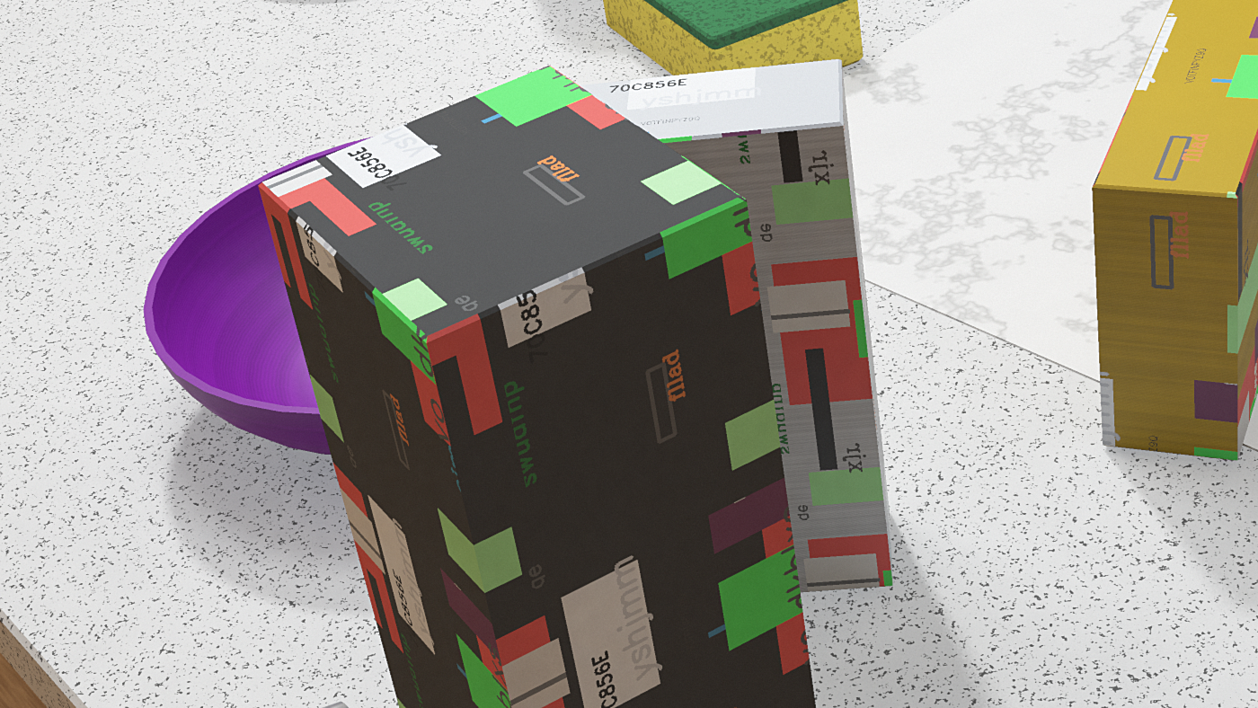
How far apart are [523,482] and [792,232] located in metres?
0.188

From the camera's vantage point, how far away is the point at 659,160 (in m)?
0.475

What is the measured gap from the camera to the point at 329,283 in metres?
0.475

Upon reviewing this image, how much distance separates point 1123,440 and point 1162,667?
0.097 metres

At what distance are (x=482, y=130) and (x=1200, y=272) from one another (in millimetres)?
272

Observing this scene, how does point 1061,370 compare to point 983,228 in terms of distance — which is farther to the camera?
point 983,228

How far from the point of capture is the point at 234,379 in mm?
808

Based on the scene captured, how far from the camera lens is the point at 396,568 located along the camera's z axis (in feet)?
1.711

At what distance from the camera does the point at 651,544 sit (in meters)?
0.486

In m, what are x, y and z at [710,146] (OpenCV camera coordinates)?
(0.021, -0.054, 0.615)

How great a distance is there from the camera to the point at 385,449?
489mm

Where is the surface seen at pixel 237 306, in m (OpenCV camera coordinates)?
(-0.137, -0.017, 0.837)

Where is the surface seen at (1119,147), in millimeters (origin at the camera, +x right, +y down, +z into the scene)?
(143, -60, 696)

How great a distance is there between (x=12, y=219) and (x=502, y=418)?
557 mm

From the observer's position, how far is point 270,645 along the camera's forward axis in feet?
2.347

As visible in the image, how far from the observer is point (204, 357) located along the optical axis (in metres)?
0.808

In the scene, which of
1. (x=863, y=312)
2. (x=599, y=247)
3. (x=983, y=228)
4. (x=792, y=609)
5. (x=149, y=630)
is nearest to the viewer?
(x=599, y=247)

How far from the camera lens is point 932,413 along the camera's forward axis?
0.762 m

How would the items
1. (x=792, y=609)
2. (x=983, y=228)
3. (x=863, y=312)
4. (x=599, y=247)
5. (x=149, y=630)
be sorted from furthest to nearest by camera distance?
(x=983, y=228) → (x=149, y=630) → (x=863, y=312) → (x=792, y=609) → (x=599, y=247)

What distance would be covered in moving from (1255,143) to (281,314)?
345 millimetres

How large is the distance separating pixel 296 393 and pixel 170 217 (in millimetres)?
156

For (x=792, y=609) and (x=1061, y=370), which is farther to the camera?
(x=1061, y=370)

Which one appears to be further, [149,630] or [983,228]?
[983,228]
